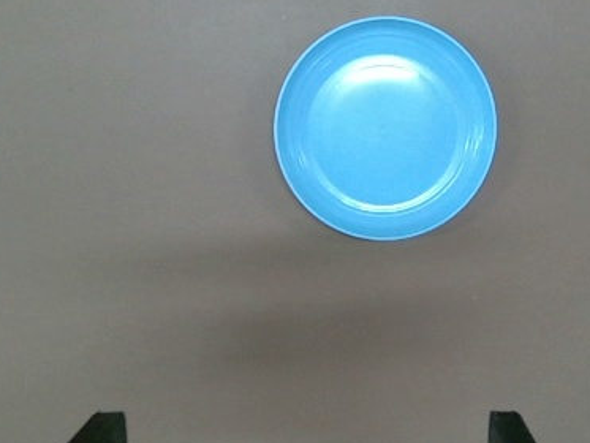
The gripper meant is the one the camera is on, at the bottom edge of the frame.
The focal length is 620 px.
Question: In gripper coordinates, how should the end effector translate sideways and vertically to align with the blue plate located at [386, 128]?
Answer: Right 4.5 centimetres and up 8.6 centimetres.

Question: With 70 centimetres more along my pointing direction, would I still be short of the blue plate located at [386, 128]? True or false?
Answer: False.

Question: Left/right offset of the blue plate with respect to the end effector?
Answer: Right 4.5 centimetres.

